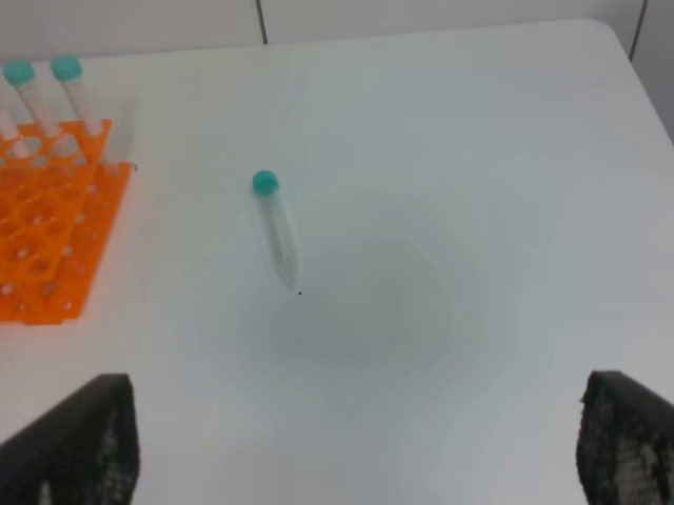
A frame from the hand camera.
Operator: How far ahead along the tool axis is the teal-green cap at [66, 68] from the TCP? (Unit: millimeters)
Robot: About 398 mm.
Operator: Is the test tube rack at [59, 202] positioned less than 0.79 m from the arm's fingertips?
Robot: Yes.
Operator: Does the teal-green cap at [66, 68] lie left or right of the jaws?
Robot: Easy: left.
